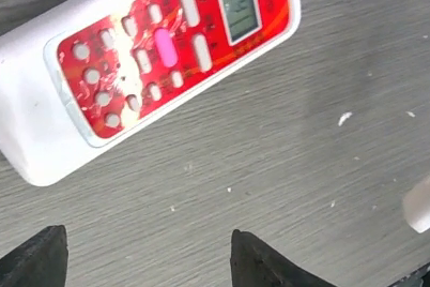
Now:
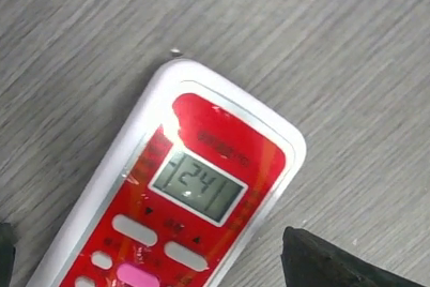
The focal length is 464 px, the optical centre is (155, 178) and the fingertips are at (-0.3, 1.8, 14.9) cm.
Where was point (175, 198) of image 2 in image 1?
[221, 2]
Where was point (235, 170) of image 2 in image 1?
[262, 10]
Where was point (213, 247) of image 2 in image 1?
[218, 58]
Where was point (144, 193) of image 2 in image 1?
out of view
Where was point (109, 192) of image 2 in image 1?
out of view
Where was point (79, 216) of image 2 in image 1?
out of view
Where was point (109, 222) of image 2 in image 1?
out of view
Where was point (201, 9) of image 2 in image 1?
out of view
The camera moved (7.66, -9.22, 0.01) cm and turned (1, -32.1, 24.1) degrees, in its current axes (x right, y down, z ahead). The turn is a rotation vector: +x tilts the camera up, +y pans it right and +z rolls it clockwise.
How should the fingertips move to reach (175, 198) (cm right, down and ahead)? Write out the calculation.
Same point in image 1: (221, 2)
Lens distortion: small
Corrected for the turn = (221, 2) rotated by (-1, 32.1, -24.1) degrees = (426, -103)
Shift in y = -103 - 198 = -301 px
Pixels from centre = -103 - 178 = -281 px
Depth = (focal length * move down - pixels from centre * move ahead) / shift = (464 * (-9.22) - (-281) * 0.01) / (-301) = (-4278.08 - (-2.81)) / (-301) = -4275.27 / (-301) = 14.2 cm
Right of the camera = (x - centre x) * depth / focal length = (175 - 155) * 14.2 / 464 = 0.6 cm
Down from the camera = (y - centre y) * depth / focal length = (198 - 178) * 14.2 / 464 = 0.6 cm
Offset = (right, down, depth) - fingertips = (0.6, 0.6, 14.2) - (-0.3, 1.8, 14.9) = (0.9, -1.2, -0.7) cm
Is that point where the fingertips would close? maybe
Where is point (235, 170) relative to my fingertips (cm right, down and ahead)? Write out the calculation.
Same point in image 1: (262, 10)
Lens distortion: small
Corrected for the turn = (262, 10) rotated by (-1, 32.1, -24.1) degrees = (487, -131)
Shift in y = -131 - 170 = -301 px
Pixels from centre = -131 - 178 = -309 px
Depth = (focal length * move down - pixels from centre * move ahead) / shift = (464 * (-9.22) - (-309) * 0.01) / (-301) = (-4278.08 - (-3.09)) / (-301) = -4274.99 / (-301) = 14.2 cm
Right of the camera = (x - centre x) * depth / focal length = (235 - 155) * 14.2 / 464 = 2.4 cm
Down from the camera = (y - centre y) * depth / focal length = (170 - 178) * 14.2 / 464 = -0.2 cm
Offset = (right, down, depth) - fingertips = (2.4, -0.2, 14.2) - (-0.3, 1.8, 14.9) = (2.7, -2.0, -0.7) cm
Is that point where the fingertips would close? no
